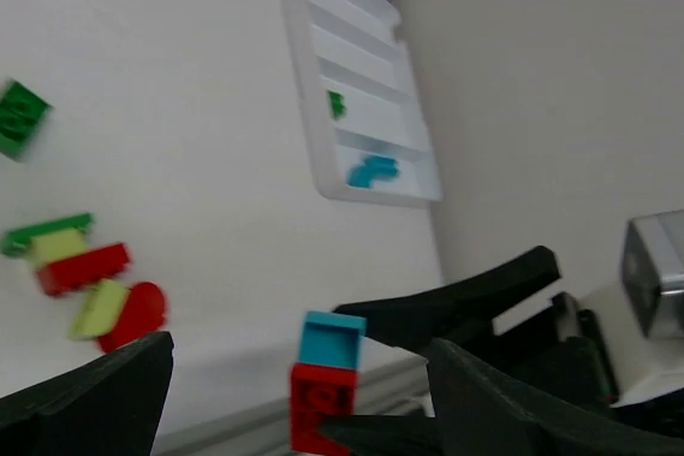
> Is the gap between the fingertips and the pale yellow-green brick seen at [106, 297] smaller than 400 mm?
Yes
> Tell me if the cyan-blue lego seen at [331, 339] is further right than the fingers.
Yes
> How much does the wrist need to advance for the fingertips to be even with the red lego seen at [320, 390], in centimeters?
2.0 cm from the fingertips.
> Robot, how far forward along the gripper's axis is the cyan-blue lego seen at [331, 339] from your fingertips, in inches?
2.0 in ahead.
